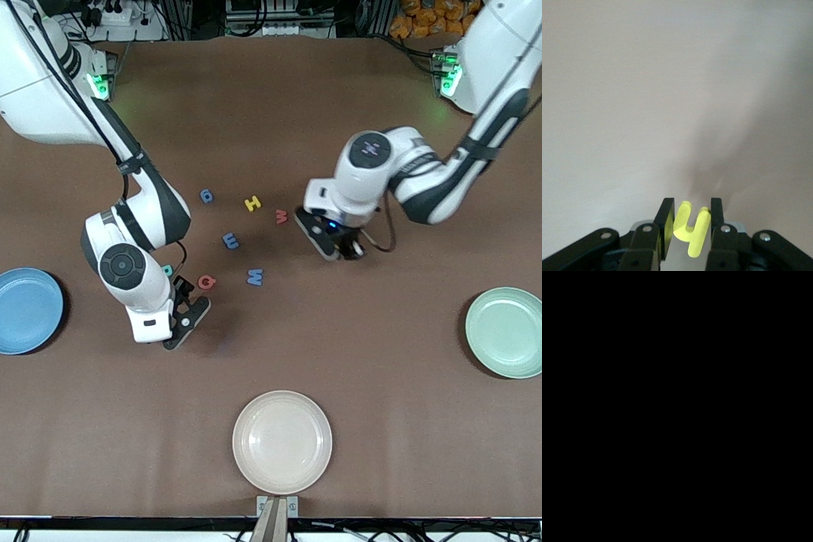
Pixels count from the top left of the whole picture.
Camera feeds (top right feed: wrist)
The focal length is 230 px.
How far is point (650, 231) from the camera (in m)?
0.12
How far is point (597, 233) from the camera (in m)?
0.11
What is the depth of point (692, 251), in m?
0.15
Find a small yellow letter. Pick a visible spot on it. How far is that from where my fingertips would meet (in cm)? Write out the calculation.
Where the fingertips would meet: at (692, 218), depth ~ 16.4 cm
Small yellow letter: at (692, 231), depth ~ 15.0 cm
Ahead = object depth - fingertip depth = 15.0 - 16.4 = -1.4 cm
Right of the fingertips ~ 0.1 cm
Down from the fingertips ~ 0.4 cm
Total distance = sqrt(ahead**2 + right**2 + down**2) = sqrt((-1.4)**2 + 0.1**2 + 0.4**2) = 1.5 cm
